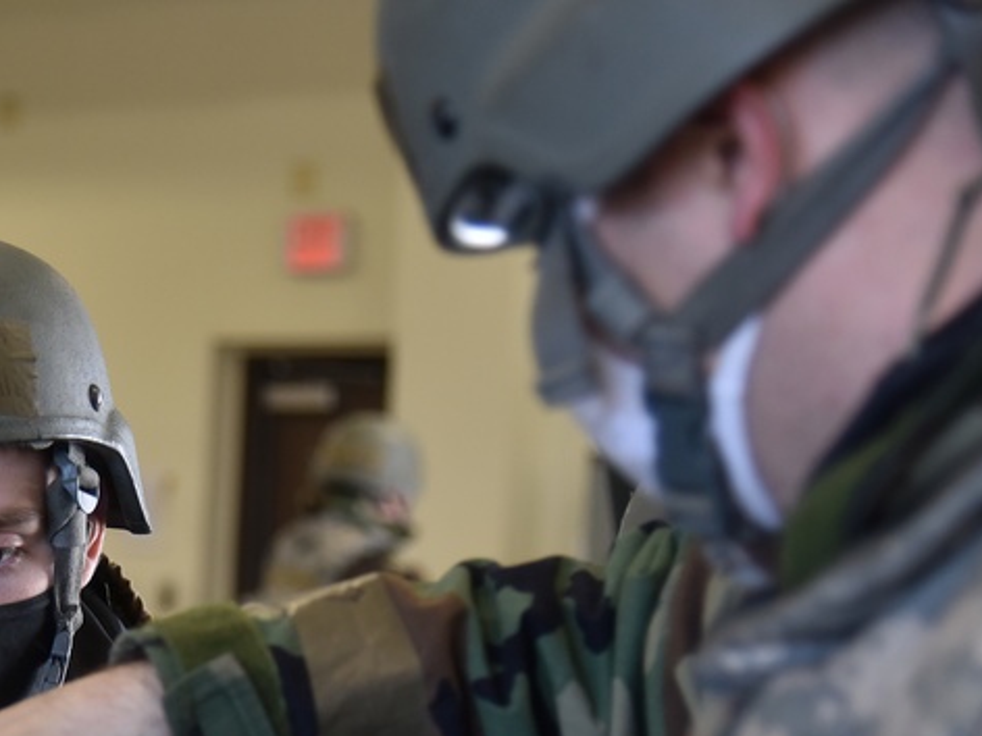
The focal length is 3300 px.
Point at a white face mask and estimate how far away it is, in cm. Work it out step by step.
Pixel: (637, 427)
Edge pixels: (571, 402), (754, 450)
Span in pixels = √((754 − 571)² + (450 − 402)²) = 189 px
Actual span ≈ 8.1 cm
Depth = focal length × actual span / span in pixels = 3300 × 8.1 / 189 = 141.4 cm
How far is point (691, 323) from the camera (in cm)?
136.9
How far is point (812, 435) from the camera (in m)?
1.371
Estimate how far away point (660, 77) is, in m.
1.355
